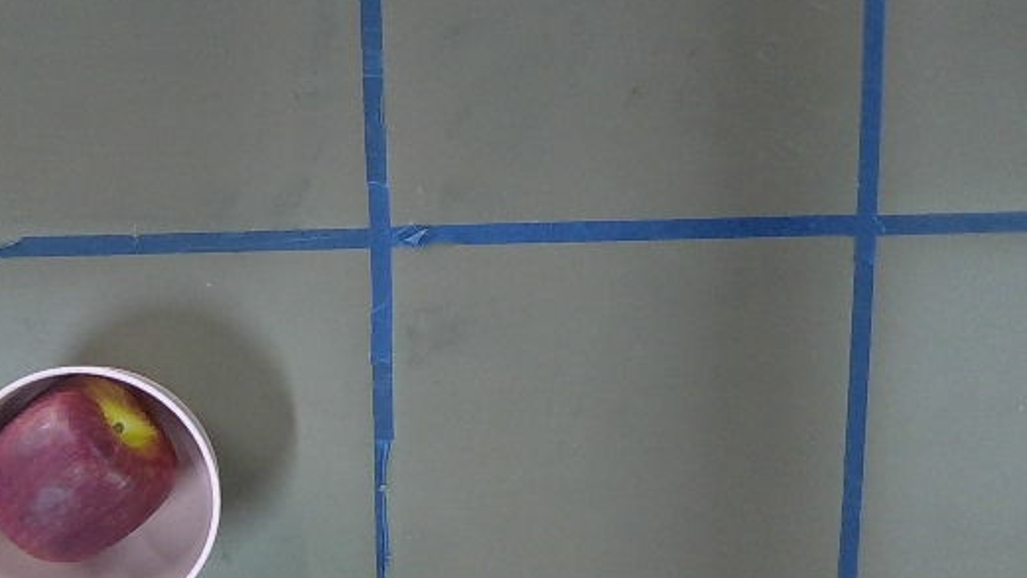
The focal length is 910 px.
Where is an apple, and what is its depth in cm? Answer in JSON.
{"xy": [77, 470], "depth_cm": 39.5}
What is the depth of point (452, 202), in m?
0.444
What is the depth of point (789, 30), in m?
0.433
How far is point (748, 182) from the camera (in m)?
0.444
